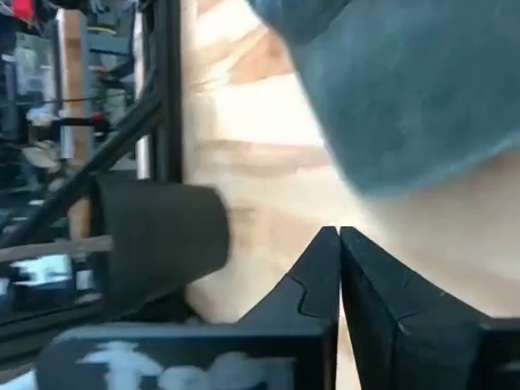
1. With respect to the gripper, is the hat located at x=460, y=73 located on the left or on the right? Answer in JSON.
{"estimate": "right"}
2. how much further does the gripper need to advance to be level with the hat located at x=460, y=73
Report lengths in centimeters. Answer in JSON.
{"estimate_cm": 2.9}
